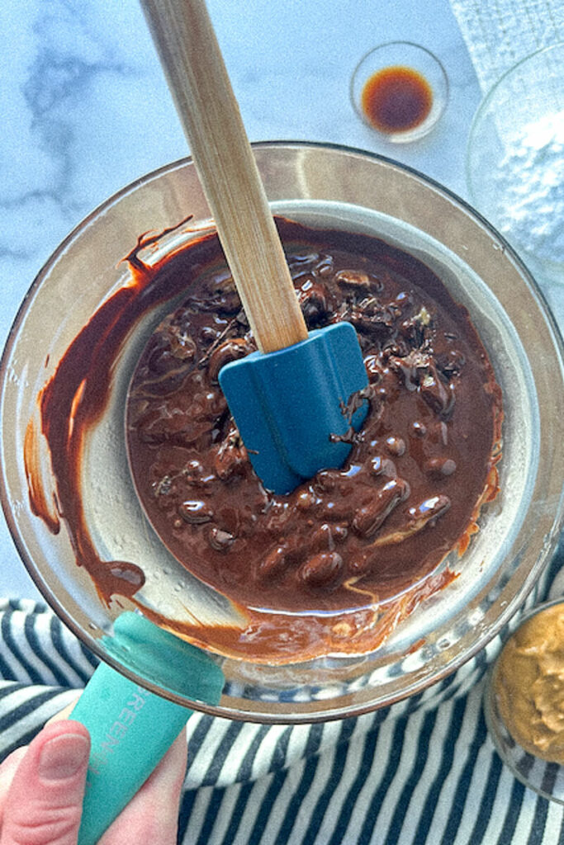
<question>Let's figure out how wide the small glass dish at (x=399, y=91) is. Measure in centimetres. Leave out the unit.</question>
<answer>4.3</answer>
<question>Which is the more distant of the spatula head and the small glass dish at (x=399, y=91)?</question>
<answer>small glass dish</answer>
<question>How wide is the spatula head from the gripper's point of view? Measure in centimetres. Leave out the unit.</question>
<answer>5.2</answer>
